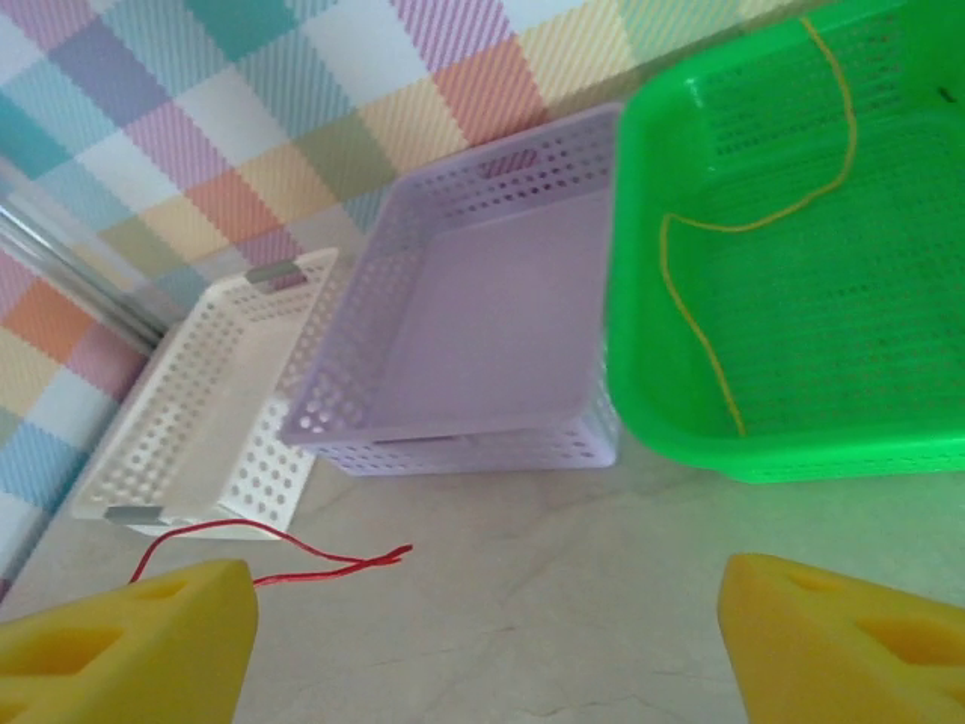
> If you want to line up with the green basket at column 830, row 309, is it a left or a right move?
right
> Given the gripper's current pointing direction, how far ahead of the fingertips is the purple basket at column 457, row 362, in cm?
41.3 centimeters
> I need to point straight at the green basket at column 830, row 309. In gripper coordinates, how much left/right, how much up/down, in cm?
right: 23.4 centimeters, then down: 6.9 centimeters
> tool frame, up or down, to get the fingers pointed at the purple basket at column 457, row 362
down
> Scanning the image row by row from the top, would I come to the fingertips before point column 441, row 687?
yes
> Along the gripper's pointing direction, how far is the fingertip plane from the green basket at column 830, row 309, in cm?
30.2 centimeters
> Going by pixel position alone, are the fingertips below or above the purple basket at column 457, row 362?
below
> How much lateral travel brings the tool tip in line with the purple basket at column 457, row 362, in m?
left: 0.020 meters
